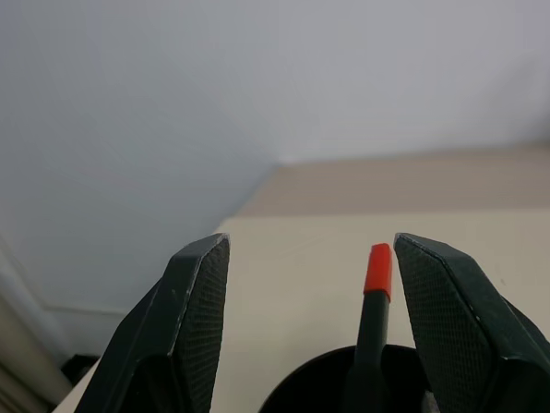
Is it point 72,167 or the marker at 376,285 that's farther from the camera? Point 72,167.
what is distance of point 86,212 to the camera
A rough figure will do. 85 cm.
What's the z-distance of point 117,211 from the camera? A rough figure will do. 81 cm.
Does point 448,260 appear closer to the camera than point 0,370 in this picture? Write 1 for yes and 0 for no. 1
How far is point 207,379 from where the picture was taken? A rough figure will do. 7 cm.
